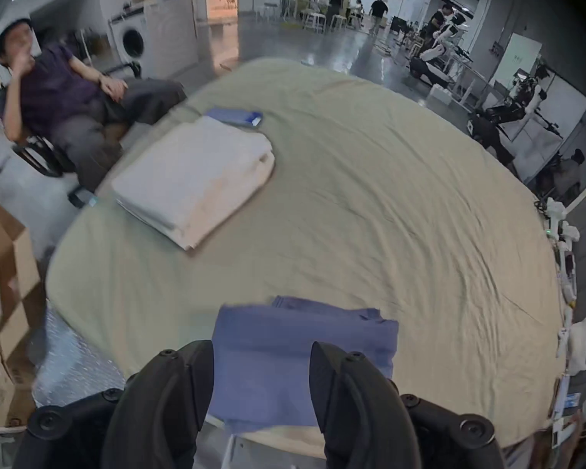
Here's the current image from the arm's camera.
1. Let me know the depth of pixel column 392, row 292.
Approximately 324 millimeters.
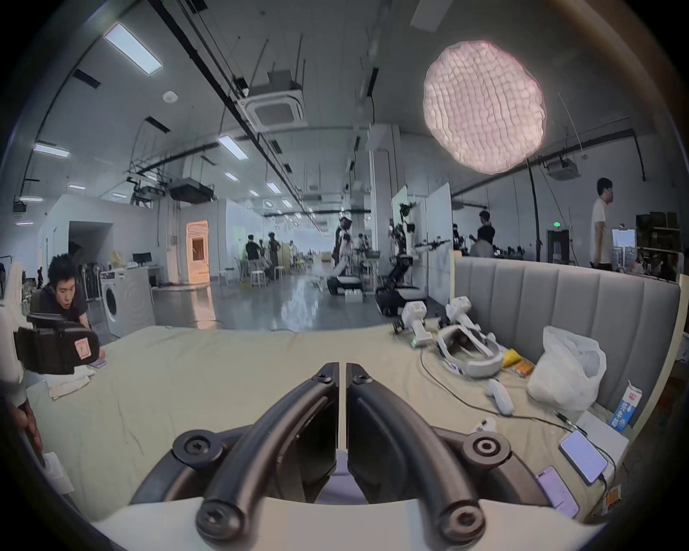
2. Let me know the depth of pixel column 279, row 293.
Approximately 4473 millimeters.
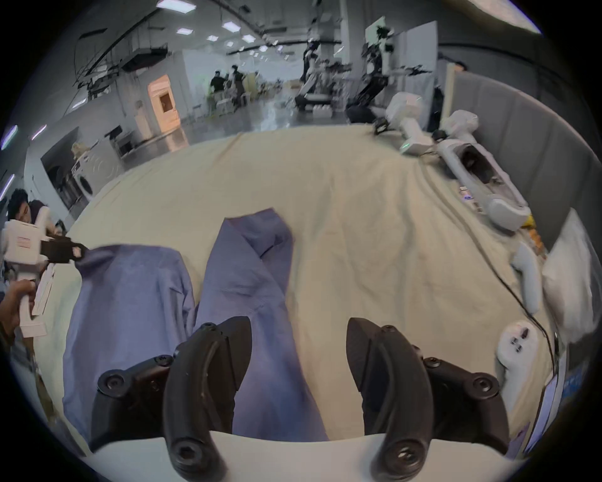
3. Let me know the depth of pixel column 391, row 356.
Approximately 60 millimeters.
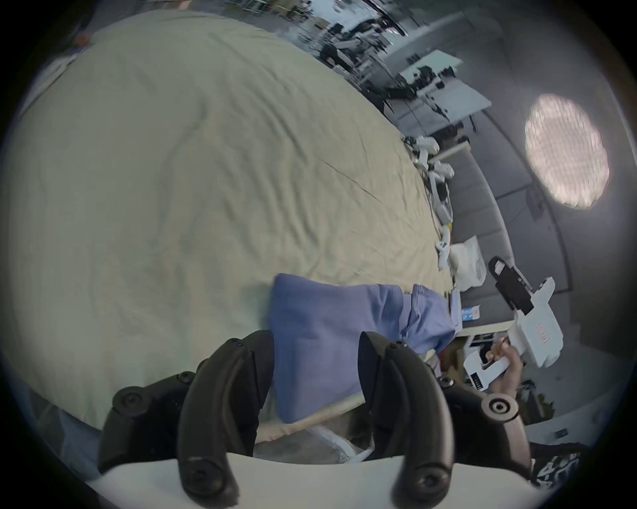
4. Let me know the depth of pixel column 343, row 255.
Approximately 268 millimeters.
